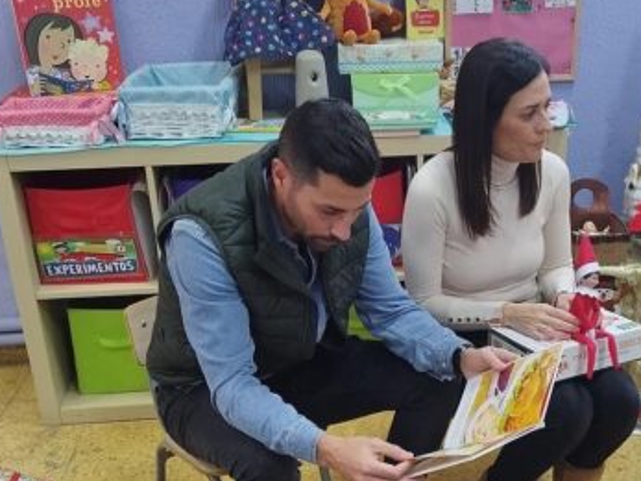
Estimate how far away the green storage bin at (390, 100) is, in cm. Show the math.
Edge pixels: (351, 100), (439, 100)
True span ≈ 22.4 cm
Span in pixels = 439 - 351 = 88 px
Focal length ≈ 970 px
Distance = focal length * true span / span in pixels = 970 * 22.4 / 88 = 246.9 cm
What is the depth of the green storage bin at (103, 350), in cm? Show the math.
Edge pixels: (108, 305), (108, 395)
True span ≈ 24.5 cm
Span in pixels = 395 - 305 = 90 px
Distance = focal length * true span / span in pixels = 970 * 24.5 / 90 = 264.1 cm
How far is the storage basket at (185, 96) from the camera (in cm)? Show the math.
Edge pixels: (118, 99), (237, 99)
True span ≈ 28.8 cm
Span in pixels = 237 - 118 = 119 px
Distance = focal length * true span / span in pixels = 970 * 28.8 / 119 = 234.8 cm
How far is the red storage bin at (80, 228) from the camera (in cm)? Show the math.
Edge pixels: (30, 234), (152, 234)
True span ≈ 31.3 cm
Span in pixels = 152 - 30 = 122 px
Distance = focal length * true span / span in pixels = 970 * 31.3 / 122 = 248.9 cm
